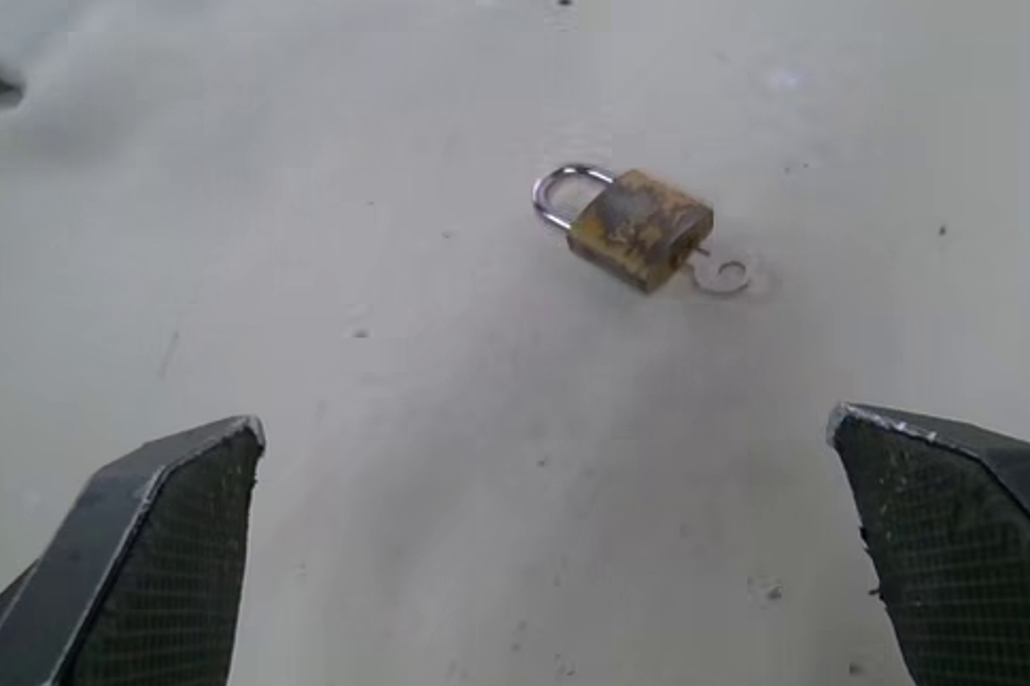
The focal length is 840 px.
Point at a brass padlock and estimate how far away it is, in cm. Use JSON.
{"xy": [640, 228], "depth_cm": 15.6}
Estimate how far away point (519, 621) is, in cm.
12.9
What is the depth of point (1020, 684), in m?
0.068
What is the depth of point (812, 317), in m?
0.142
